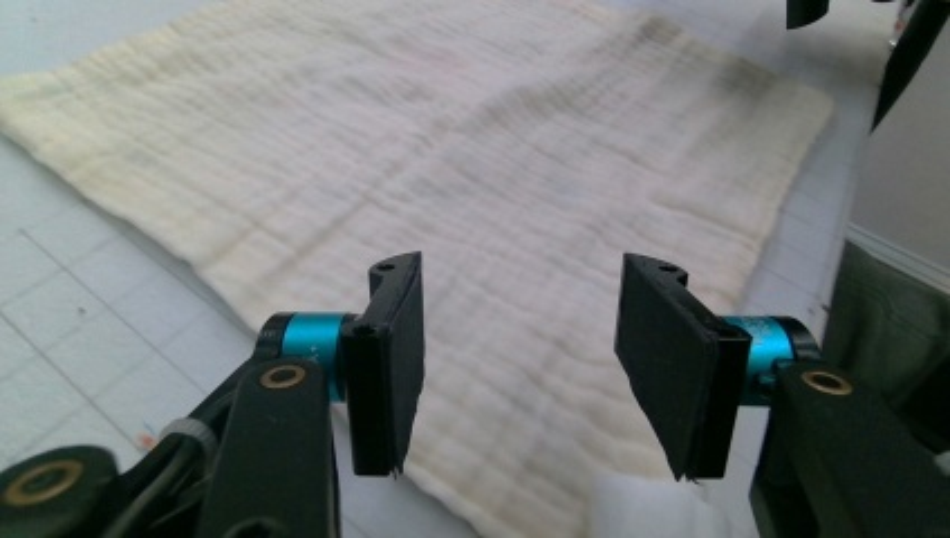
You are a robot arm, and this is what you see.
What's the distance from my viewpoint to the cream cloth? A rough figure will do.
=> 200 mm
